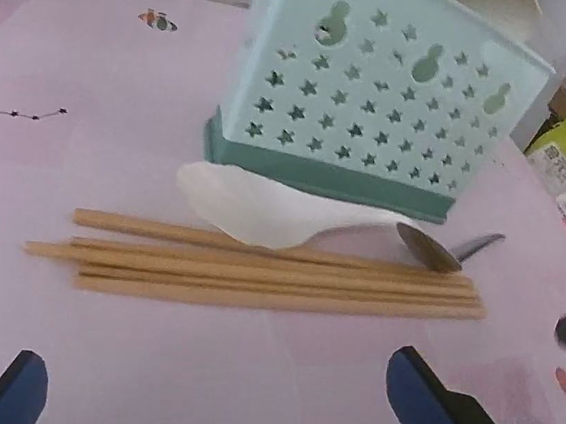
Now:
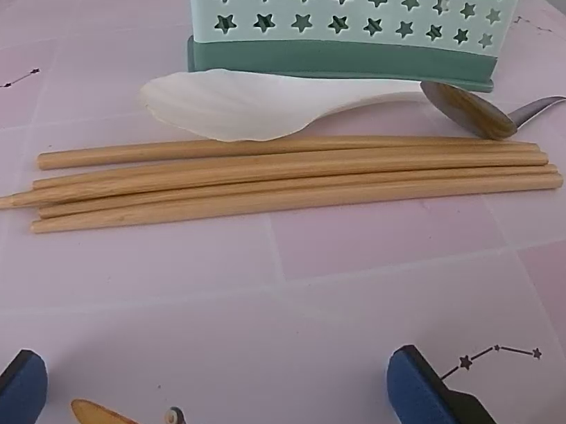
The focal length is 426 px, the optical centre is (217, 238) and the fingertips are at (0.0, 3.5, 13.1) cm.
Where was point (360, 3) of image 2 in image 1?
[366, 139]
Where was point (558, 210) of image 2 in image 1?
[478, 336]
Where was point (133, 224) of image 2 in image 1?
[163, 299]
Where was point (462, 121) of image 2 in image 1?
[419, 255]
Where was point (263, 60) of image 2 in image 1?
[273, 167]
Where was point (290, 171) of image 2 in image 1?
[293, 280]
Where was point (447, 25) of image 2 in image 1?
[427, 169]
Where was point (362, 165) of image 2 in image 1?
[344, 284]
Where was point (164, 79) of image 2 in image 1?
[193, 167]
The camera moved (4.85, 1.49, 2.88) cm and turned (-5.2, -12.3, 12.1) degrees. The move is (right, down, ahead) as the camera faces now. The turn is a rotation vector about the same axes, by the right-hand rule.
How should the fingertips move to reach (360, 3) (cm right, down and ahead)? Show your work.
Match in image 1: (366, 139)
Lens distortion: too large to triangulate
Depth by eye ≈ 17.2 cm
Right of the camera ≈ 6.8 cm
Down from the camera ≈ -11.2 cm
Offset = (right, down, depth) - fingertips = (6.8, -11.2, 17.2) - (0.0, 3.5, 13.1) = (6.8, -14.7, 4.1) cm
If I closed now, would that point be between the fingertips? no
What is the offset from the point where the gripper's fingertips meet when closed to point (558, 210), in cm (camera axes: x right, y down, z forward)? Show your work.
Match in image 1: (478, 336)
Lens distortion: too large to triangulate
Depth by eye ≈ 15.5 cm
Right of the camera ≈ 16.3 cm
Down from the camera ≈ -1.3 cm
Offset = (right, down, depth) - fingertips = (16.3, -1.3, 15.5) - (0.0, 3.5, 13.1) = (16.3, -4.8, 2.4) cm
If I closed now, would that point be between the fingertips? no
